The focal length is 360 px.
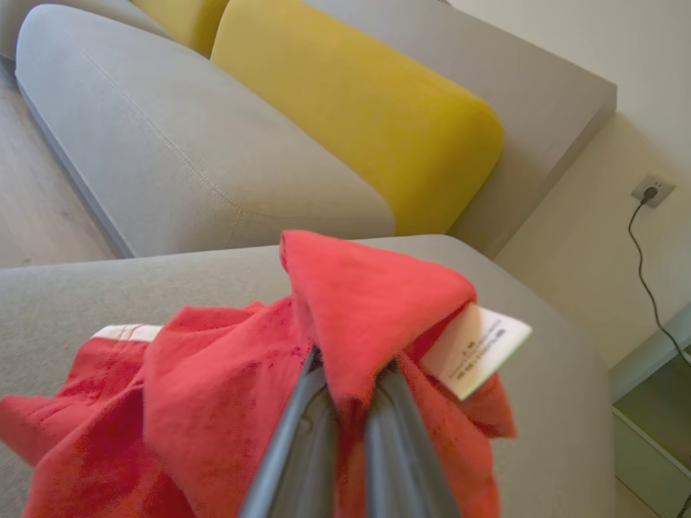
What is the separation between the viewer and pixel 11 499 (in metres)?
0.143

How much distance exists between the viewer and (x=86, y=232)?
2.563ft

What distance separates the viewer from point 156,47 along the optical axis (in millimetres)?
886

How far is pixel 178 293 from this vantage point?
0.276 m

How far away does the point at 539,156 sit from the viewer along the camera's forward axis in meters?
0.942

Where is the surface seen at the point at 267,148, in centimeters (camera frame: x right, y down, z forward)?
(-14.0, -19.8, 63.8)

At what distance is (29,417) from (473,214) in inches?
42.76

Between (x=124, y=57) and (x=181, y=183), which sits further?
(x=124, y=57)

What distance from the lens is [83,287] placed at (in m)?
0.254

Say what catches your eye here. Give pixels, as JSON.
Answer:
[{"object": "clothing", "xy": [211, 382]}]

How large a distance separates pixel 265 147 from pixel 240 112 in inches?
5.82

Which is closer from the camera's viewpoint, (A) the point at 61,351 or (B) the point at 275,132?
(A) the point at 61,351

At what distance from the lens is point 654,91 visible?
3.003 feet

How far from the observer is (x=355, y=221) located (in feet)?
2.176

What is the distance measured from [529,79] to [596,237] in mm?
507

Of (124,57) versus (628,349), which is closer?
(124,57)

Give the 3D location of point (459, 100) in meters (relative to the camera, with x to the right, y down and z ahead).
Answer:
(0.255, -0.355, 0.792)

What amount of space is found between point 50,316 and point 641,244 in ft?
4.237
